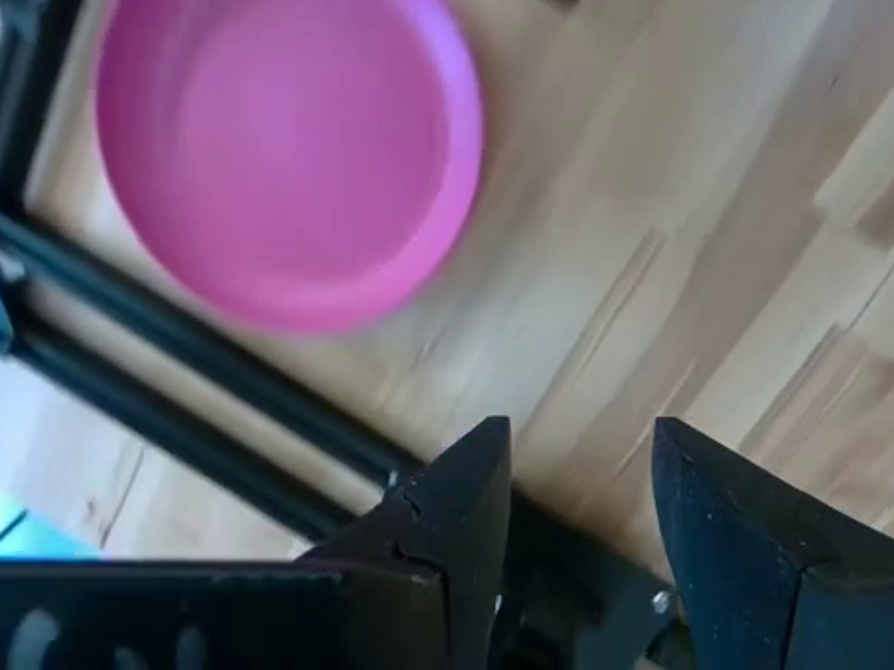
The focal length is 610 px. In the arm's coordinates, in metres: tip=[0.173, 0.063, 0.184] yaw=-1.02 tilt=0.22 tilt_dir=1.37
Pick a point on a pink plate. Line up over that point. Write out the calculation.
Pink plate: pixel (289, 108)
Where the gripper would land: (621, 299)
Gap right in the image ≈ -0.165 m
Gap up in the image ≈ 0.096 m
Image right, in the arm's axes = (cos(yaw), sin(yaw)) = (cos(-1.02), sin(-1.02)) = (0.523, -0.852)
Image up, in the arm's axes = (-sin(yaw), cos(yaw)) = (0.852, 0.523)
Move = gap right · image right + gap up · image up = -0.165 · (0.523, -0.852) + 0.096 · (0.852, 0.523) = (-0.005, 0.191) m
Target = tip + move = (0.173, 0.063) + (-0.005, 0.191) = (0.168, 0.254) m
Length of the move = √((-0.005)² + 0.191²) = 0.191 m
Already lined up (within 0.02 m)? 0.191 ≥ 0.02, so no
